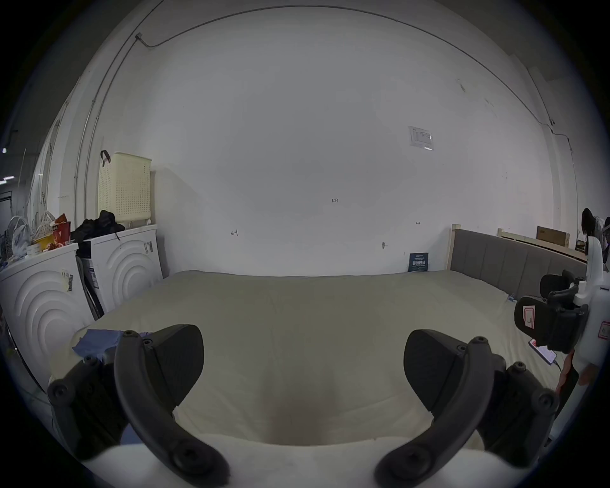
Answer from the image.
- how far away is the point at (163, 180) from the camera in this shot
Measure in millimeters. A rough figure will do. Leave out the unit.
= 1030
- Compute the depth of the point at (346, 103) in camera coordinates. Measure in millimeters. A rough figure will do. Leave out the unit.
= 945
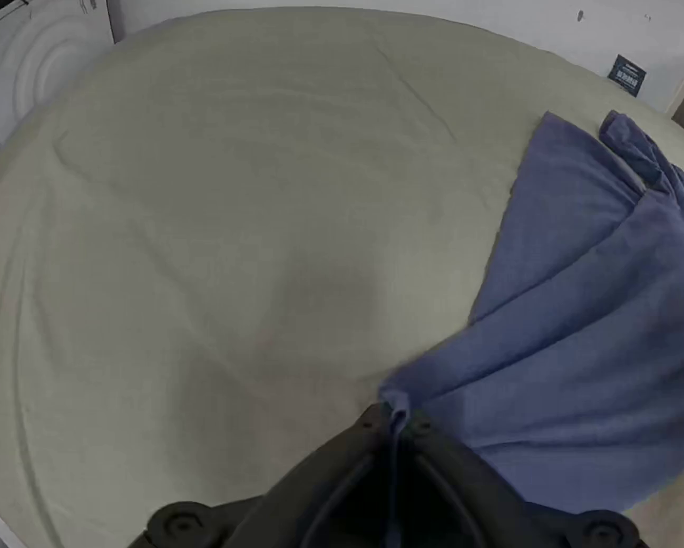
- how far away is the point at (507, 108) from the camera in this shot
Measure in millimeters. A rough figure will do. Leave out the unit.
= 268
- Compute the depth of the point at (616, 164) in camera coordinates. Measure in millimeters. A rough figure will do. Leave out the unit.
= 214
